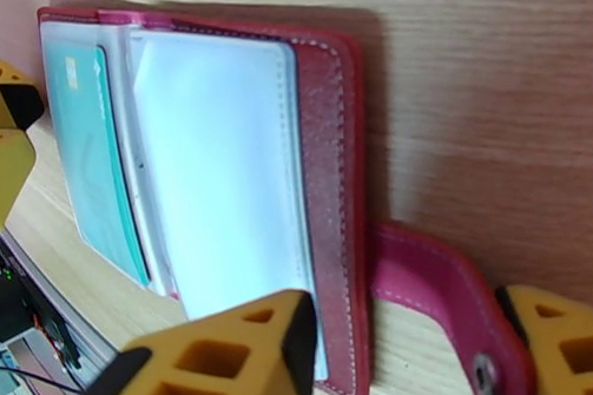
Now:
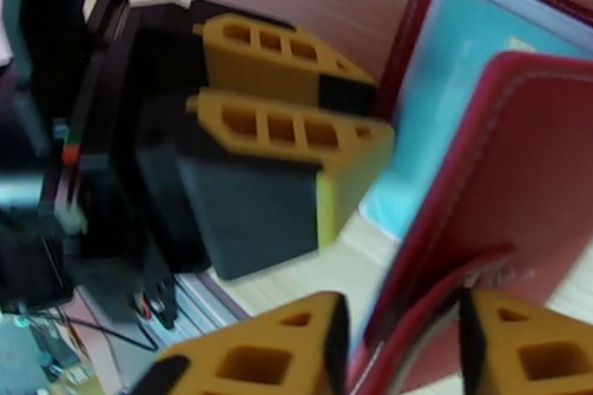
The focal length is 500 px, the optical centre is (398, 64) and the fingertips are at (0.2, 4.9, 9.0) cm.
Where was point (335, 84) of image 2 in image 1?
[9, 89]
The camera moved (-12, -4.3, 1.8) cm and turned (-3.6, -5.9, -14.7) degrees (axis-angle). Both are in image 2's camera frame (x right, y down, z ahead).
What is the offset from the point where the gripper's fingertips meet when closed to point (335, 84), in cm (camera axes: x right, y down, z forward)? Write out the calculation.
Same point in image 1: (9, 89)
Lens distortion: too large to triangulate
Estimated depth ≈ 16.5 cm
Right of the camera = (x - centre x) * depth / focal length = (335 - 398) * 16.5 / 500 = -2.1 cm
Down from the camera = (y - centre y) * depth / focal length = (84 - 64) * 16.5 / 500 = 0.7 cm
Offset = (right, down, depth) - fingertips = (-2.1, 0.7, 16.5) - (0.2, 4.9, 9.0) = (-2.3, -4.2, 7.5) cm
Between the fingers? no
